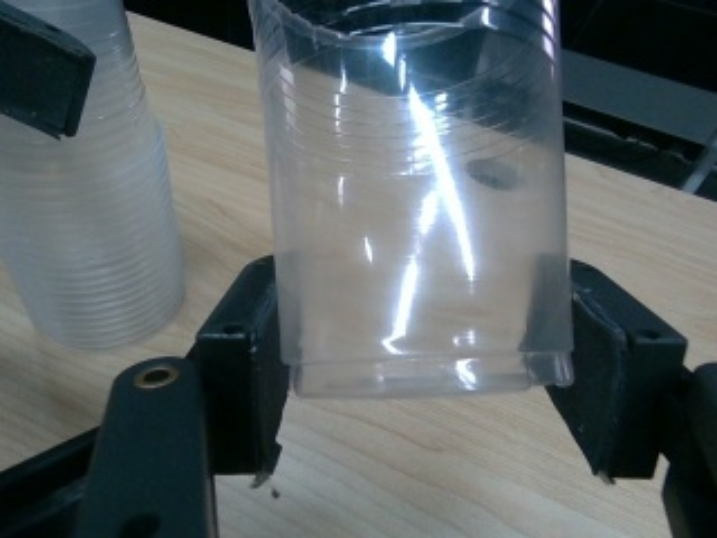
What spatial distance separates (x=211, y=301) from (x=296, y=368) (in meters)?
0.191

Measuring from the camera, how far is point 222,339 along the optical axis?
69 mm

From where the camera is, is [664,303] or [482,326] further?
[664,303]

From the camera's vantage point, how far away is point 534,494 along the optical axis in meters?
0.204

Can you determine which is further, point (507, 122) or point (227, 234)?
point (227, 234)

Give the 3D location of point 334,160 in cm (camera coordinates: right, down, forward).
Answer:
(-0.4, -1.7, 7.5)

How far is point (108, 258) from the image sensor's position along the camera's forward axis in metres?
0.198

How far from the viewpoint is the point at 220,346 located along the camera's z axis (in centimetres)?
6.9

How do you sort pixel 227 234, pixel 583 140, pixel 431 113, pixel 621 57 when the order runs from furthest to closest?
pixel 583 140
pixel 621 57
pixel 227 234
pixel 431 113

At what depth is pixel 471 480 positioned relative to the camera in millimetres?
204

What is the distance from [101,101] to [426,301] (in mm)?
144

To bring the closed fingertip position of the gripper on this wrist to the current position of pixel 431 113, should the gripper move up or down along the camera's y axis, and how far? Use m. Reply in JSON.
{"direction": "up", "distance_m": 0.030}

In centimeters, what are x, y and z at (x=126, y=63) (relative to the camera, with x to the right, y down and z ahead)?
(-8.0, -7.0, 16.7)

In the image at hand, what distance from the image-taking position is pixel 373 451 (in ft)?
0.683

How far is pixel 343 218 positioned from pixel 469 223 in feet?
0.063

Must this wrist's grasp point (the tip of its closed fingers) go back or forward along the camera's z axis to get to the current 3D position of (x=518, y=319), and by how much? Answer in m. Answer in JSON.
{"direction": "back", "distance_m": 0.037}

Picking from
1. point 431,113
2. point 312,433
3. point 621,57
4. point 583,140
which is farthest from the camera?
point 583,140

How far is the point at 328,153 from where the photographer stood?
0.246 feet

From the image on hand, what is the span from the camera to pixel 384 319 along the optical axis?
74mm

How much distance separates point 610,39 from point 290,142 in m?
1.995

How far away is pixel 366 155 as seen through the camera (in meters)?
0.074

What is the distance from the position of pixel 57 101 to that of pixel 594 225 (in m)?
0.356

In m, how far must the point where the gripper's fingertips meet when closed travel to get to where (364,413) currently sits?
0.124

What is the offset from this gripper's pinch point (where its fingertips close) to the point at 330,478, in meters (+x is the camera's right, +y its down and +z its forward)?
(-0.022, 0.078, 0.085)

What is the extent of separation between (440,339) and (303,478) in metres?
0.146

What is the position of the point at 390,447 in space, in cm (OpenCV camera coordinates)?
(1.4, 7.7, 21.1)

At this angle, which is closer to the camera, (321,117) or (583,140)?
(321,117)
